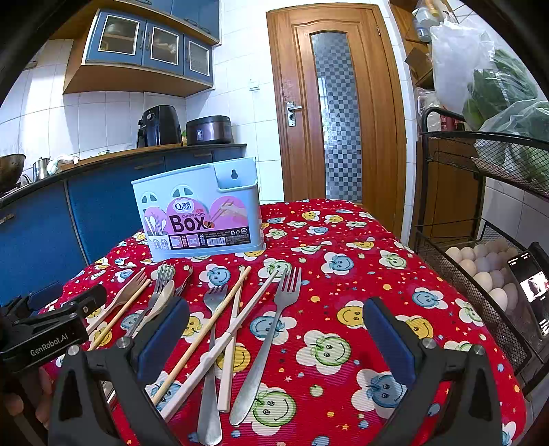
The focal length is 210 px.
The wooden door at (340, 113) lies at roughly 1.15 meters from the camera.
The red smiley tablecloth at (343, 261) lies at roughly 0.24 meters from the camera.
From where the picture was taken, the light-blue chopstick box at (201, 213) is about 0.26 meters away.
